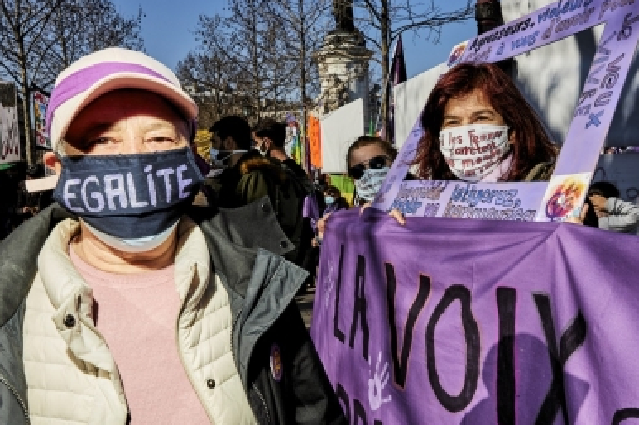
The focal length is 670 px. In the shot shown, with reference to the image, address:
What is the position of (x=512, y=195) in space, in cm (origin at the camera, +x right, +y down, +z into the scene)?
(63, -5, 217)

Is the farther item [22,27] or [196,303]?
[22,27]

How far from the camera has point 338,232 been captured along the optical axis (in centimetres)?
302

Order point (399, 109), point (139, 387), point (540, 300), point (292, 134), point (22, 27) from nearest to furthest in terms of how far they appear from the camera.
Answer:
point (139, 387)
point (540, 300)
point (399, 109)
point (22, 27)
point (292, 134)

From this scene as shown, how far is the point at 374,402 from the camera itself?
232 cm

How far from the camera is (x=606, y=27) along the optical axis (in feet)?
6.96

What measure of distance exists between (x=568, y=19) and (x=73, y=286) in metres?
1.90

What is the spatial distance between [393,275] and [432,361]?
1.35 feet

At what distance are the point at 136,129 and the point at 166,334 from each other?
0.48 m

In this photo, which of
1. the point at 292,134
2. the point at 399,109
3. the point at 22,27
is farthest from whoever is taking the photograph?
the point at 292,134

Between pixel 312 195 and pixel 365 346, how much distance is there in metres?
4.32

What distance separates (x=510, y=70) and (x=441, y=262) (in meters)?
2.63

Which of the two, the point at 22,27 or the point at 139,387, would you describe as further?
the point at 22,27

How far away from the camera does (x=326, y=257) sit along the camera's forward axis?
3.21 metres

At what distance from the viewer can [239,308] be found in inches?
61.2

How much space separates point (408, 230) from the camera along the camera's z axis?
237cm

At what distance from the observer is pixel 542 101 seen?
158 inches

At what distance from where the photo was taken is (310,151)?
69.4 ft

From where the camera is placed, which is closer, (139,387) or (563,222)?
(139,387)

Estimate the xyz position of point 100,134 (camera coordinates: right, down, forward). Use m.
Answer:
(-0.51, -0.18, 1.58)

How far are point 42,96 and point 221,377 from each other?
13.8m

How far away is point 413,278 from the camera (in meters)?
2.22

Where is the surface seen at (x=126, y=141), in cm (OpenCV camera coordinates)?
(-45, -16, 158)
